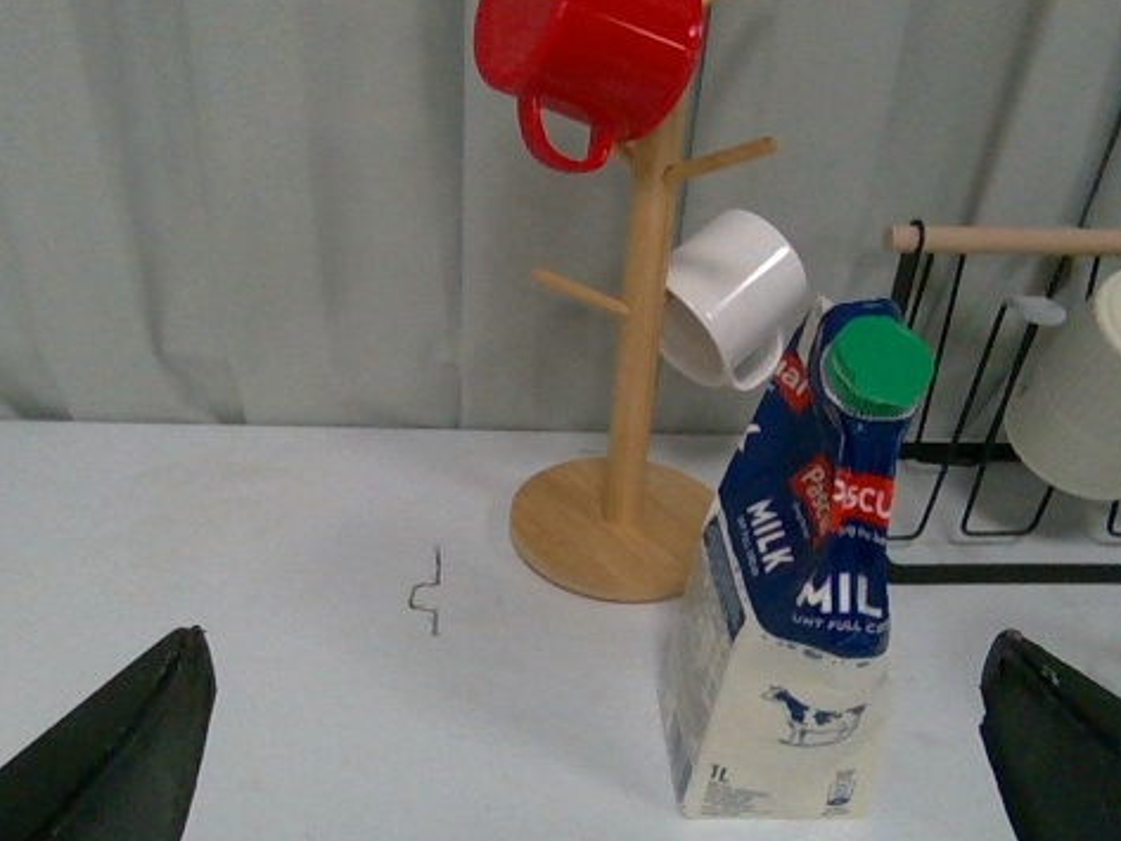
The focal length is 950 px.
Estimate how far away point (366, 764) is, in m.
0.402
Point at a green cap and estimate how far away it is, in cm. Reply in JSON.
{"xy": [880, 366], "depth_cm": 28.6}
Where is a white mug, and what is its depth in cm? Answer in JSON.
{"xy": [738, 287], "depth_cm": 46.5}
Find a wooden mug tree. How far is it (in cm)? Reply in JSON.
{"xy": [605, 529], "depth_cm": 52.3}
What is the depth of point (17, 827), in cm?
7.0
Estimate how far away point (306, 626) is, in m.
0.475
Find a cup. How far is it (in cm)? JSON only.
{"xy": [591, 31], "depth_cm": 35.3}
